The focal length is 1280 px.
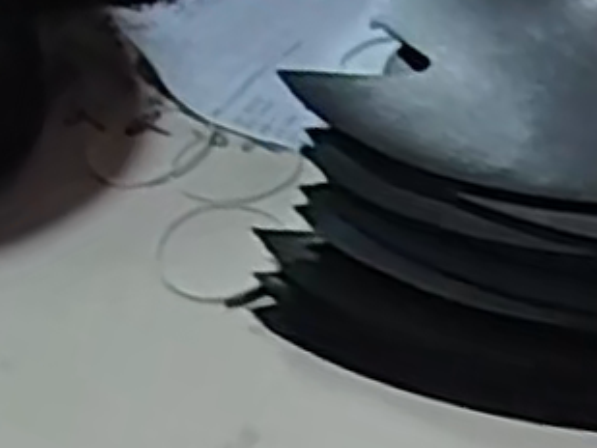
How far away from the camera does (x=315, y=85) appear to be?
1.537 feet

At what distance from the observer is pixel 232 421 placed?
0.413m

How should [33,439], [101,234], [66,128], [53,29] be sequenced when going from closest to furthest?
[33,439]
[101,234]
[66,128]
[53,29]

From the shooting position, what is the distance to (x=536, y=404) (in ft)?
1.315

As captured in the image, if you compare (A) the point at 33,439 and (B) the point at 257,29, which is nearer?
(A) the point at 33,439

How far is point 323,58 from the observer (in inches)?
23.33

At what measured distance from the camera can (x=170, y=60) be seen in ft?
1.872

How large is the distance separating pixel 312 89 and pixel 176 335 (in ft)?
0.333

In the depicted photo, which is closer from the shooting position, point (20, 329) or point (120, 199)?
point (20, 329)

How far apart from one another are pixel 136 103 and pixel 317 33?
0.321 ft

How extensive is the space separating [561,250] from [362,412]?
3.22 inches

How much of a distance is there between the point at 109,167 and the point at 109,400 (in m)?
0.125

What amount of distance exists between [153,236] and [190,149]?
2.23 inches

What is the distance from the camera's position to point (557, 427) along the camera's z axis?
0.397 m

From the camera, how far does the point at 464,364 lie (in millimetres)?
410

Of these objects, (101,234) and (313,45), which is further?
(313,45)

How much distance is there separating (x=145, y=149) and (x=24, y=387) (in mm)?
133

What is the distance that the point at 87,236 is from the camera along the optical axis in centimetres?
49.0

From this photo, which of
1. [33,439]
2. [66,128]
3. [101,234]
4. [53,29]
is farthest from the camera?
[53,29]

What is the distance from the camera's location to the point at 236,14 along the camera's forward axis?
0.608 m

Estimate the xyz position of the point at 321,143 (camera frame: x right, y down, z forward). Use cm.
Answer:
(0.8, -2.8, 45.4)

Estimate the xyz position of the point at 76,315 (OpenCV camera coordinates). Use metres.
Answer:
(-0.078, 0.032, 0.459)

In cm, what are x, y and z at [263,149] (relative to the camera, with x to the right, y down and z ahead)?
(-1.4, -3.0, 52.5)
